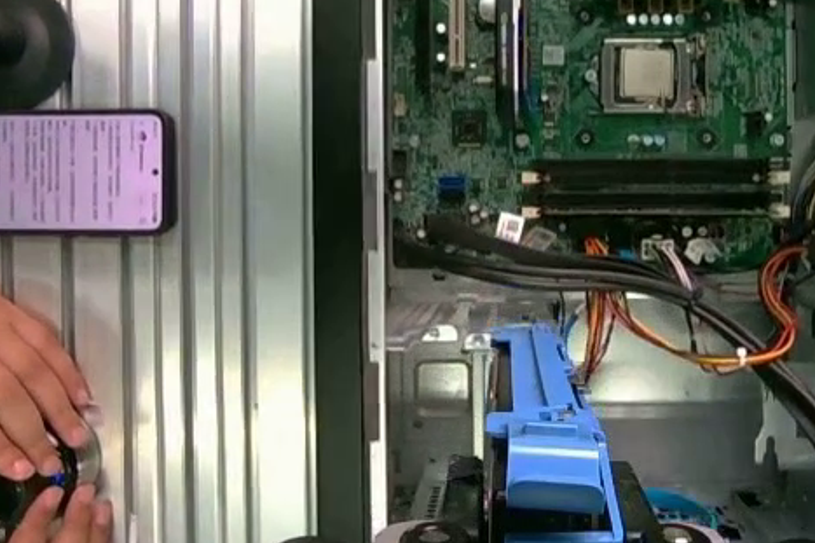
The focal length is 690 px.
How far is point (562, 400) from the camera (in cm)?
16.9
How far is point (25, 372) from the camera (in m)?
0.410
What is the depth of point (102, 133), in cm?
42.8
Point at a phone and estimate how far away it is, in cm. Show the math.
Location: (49, 171)
Edge pixels: (59, 110), (59, 233)
Size in pixels = 233 - 110 = 123 px
Actual size ≈ 7.7 cm
Distance from the camera = focal length · actual size / size in pixels = 690 · 7.7 / 123 = 43.2 cm
